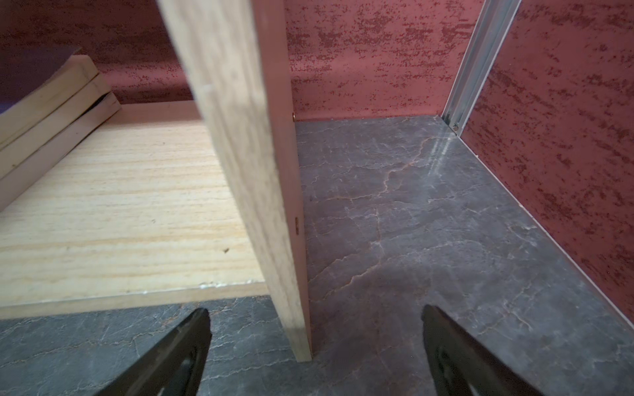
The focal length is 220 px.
- How much further from the lens than the point at (x=109, y=296) is the point at (x=162, y=331)?
- 7.5 centimetres
- How much further from the lens than the point at (x=389, y=347) is the point at (x=343, y=224)?
- 7.9 centimetres
- How much further from the lens than the point at (x=55, y=118) is the point at (x=411, y=44)?
- 18.9 centimetres
- depth of the point at (x=423, y=372)
- 16.0 centimetres
